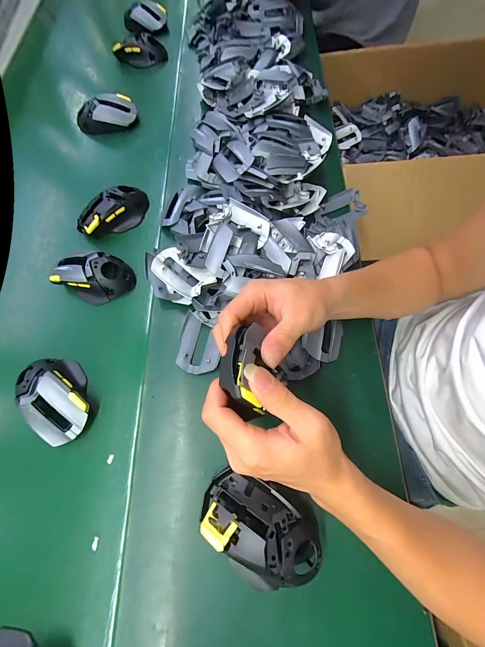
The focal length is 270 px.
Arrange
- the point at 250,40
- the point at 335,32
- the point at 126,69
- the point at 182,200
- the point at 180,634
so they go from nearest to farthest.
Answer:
the point at 180,634
the point at 182,200
the point at 250,40
the point at 126,69
the point at 335,32

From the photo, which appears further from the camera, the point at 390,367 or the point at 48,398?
the point at 390,367

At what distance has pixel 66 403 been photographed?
31.6 cm

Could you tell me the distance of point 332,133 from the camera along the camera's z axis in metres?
0.469

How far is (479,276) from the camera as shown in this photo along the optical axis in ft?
1.049

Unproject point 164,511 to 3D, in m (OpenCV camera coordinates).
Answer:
(-0.084, 0.202, 0.294)

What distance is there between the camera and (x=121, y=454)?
1.063 feet

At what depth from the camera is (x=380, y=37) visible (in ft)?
2.410

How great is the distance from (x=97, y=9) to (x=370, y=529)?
1483 mm

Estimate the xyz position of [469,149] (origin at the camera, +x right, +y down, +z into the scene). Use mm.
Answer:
(597, -457, 719)

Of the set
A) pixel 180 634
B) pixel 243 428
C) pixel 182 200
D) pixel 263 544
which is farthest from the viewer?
pixel 182 200

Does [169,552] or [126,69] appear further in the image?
[126,69]

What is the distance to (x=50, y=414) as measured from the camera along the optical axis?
31.5 cm

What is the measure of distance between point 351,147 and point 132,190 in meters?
0.565

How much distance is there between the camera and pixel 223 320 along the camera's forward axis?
0.228 m

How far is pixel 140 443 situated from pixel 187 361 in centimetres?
10.5

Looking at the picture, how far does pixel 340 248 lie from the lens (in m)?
0.381

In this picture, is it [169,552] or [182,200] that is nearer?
[169,552]

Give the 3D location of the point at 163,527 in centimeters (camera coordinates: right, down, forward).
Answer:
(-8.4, 21.5, 28.9)

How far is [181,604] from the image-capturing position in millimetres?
265

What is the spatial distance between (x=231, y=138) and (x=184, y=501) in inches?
20.03

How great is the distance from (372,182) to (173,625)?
65.8cm

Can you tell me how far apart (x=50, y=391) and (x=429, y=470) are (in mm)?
502
